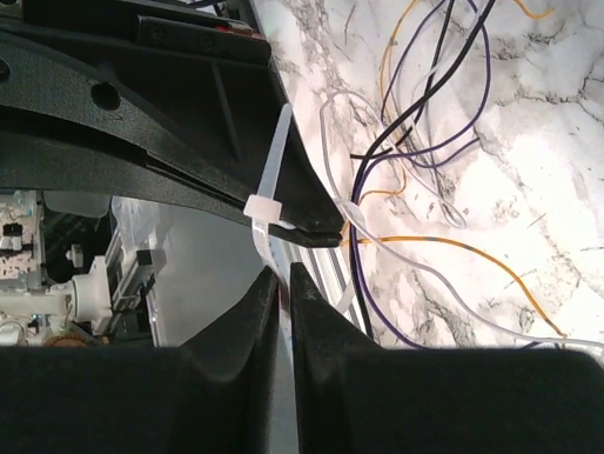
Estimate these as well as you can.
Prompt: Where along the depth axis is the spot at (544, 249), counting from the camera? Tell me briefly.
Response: In camera coordinates, the spot at (544, 249) has a depth of 24.8 cm.

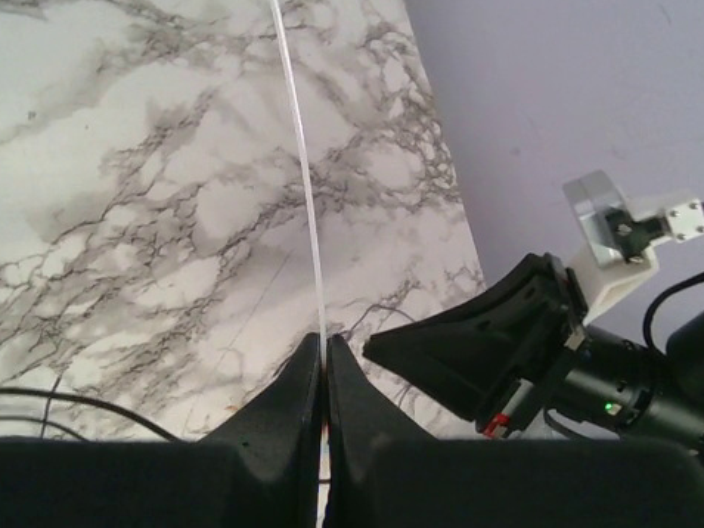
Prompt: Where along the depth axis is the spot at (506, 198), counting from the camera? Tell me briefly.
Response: In camera coordinates, the spot at (506, 198) has a depth of 80.4 cm.

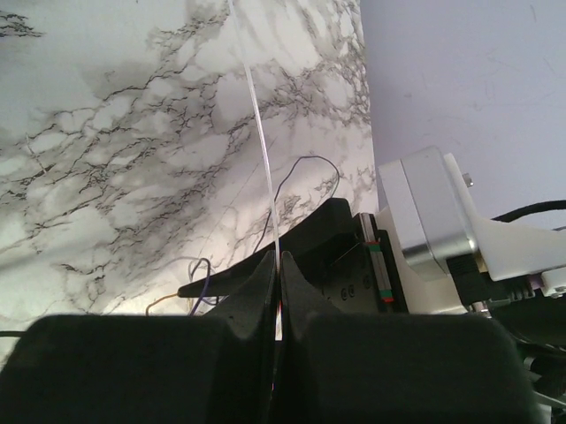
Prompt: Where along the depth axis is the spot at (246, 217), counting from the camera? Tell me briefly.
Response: In camera coordinates, the spot at (246, 217) has a depth of 35.3 cm.

